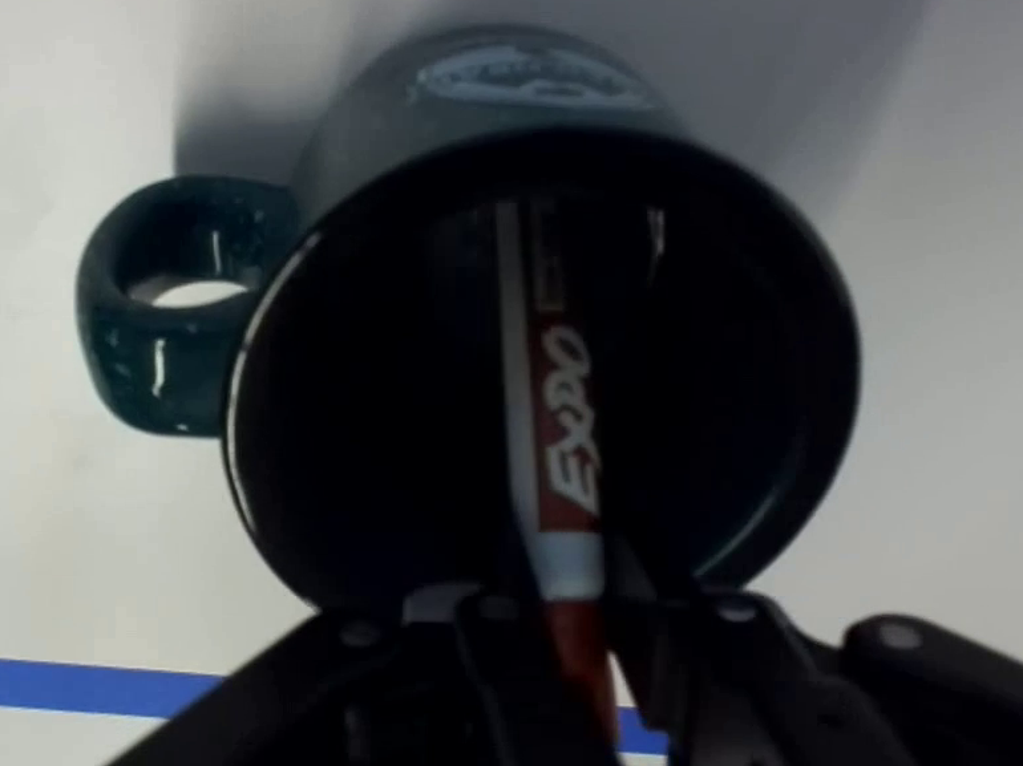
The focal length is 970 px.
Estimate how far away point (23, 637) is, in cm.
31.5
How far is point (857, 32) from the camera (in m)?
0.207
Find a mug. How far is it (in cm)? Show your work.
Pixel: (308, 386)
Endpoints: (81, 334), (845, 292)
Size in the image = √((845 - 81)² + (334 - 292)²) = 765 px
Physical size ≈ 12.2 cm
Distance from the camera = focal length · physical size / size in the image = 970 · 12.2 / 765 = 15.5 cm
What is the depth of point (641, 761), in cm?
34.6
